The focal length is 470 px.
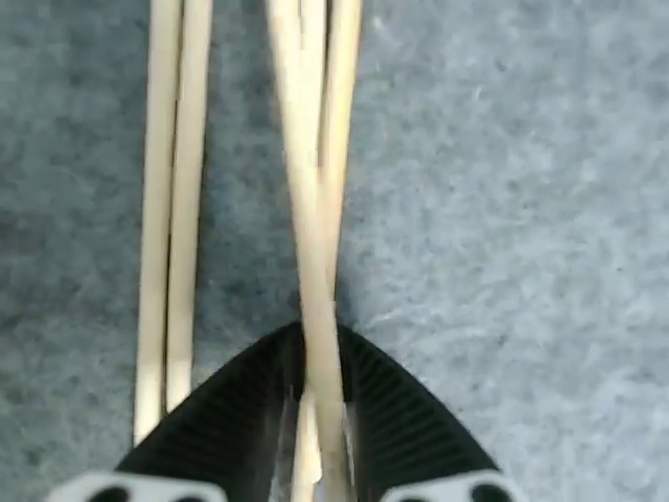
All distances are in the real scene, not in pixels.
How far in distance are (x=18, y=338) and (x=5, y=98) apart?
0.057 m

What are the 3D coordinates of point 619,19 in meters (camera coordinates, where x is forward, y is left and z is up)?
(0.091, -0.052, 0.045)

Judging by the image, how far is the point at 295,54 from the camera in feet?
0.293

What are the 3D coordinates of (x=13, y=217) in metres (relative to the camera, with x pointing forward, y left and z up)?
(0.107, 0.076, 0.008)

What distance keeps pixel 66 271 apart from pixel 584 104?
0.119 m

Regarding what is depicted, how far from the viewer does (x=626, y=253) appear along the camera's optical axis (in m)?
0.103

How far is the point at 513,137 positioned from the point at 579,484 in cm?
9.0

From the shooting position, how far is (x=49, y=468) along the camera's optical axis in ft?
0.414

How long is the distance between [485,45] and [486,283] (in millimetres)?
50

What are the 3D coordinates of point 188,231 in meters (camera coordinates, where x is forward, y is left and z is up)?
(0.104, 0.035, 0.004)

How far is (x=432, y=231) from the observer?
10.4cm

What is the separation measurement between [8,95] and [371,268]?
8.6 centimetres

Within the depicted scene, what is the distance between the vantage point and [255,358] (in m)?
0.104

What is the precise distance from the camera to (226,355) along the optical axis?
0.114 metres

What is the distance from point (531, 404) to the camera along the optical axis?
0.115 metres

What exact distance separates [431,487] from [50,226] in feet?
0.318

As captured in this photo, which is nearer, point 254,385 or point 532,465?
point 254,385

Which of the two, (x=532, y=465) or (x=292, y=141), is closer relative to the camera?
(x=292, y=141)

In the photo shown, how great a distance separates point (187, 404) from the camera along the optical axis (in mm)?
91

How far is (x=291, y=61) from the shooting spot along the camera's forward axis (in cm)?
8.9

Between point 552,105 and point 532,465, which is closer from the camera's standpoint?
point 552,105
